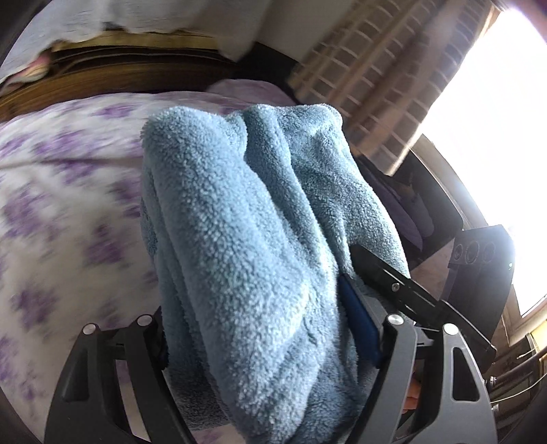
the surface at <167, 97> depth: 0.262 metres
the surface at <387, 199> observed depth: 0.521 metres
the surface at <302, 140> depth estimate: 0.129 metres
